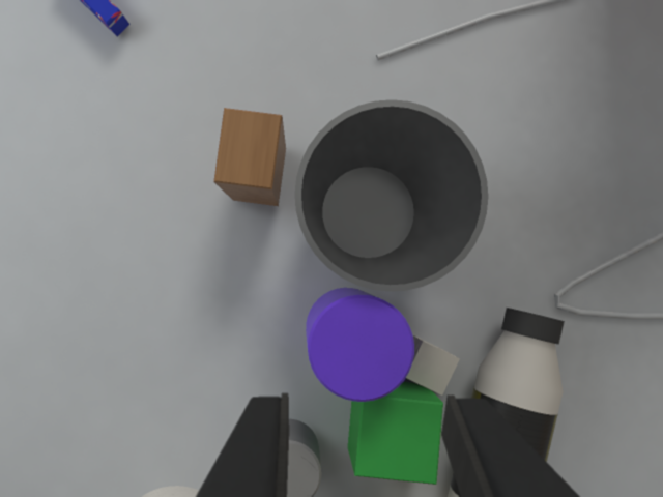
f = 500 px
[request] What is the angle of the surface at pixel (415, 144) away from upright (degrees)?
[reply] 10°
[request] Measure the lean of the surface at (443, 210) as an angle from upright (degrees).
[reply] 10°
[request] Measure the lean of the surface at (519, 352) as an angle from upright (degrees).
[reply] 50°
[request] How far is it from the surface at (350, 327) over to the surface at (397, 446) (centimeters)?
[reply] 8 centimetres
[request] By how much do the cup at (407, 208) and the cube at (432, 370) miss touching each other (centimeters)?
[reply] 4 centimetres
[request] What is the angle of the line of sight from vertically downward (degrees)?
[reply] 4°
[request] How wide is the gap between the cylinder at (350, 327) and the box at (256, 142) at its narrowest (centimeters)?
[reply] 6 centimetres
